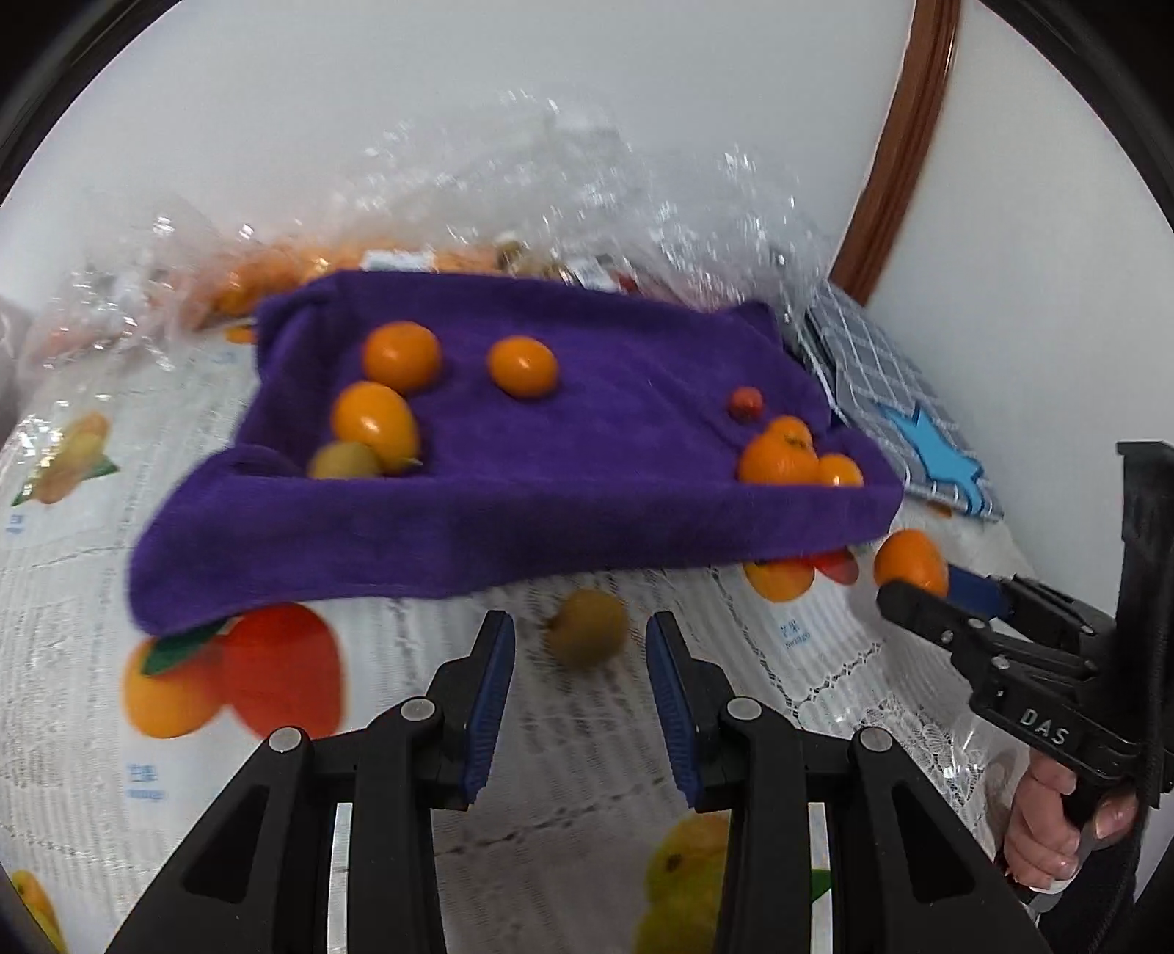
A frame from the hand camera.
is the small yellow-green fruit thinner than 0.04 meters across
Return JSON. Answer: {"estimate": true}
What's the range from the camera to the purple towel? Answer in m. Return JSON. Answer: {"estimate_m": 0.21}
